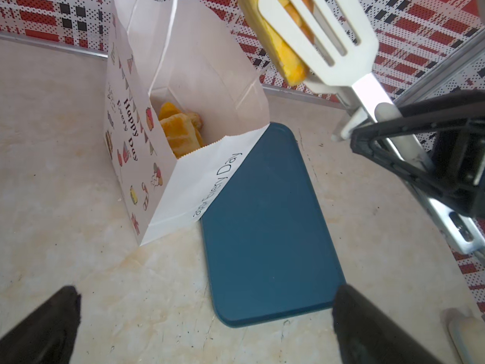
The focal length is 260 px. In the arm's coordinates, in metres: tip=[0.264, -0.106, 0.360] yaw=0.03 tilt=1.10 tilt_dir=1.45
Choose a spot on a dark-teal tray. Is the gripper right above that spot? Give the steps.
Dark-teal tray: pixel (267, 236)
Where the gripper would land: (132, 337)
Offset right in the picture: about 0.230 m
Offset up in the picture: about 0.149 m
Picture right, in the arm's axes = (cos(yaw), sin(yaw)) = (cos(0.03), sin(0.03)) = (1.000, 0.030)
Picture up, in the arm's axes = (-sin(yaw), cos(yaw)) = (-0.030, 1.000)
Move = offset right * picture right + offset up * picture up = 0.230 * (1.000, 0.030) + 0.149 * (-0.030, 1.000) = (0.226, 0.156) m
Goal = tip + move = (0.264, -0.106) + (0.226, 0.156) = (0.490, 0.050) m
Length of the move = sqrt(0.226^2 + 0.156^2) = 0.275 m
Lined up (within 0.02 m)? 0.275 >= 0.02, so no
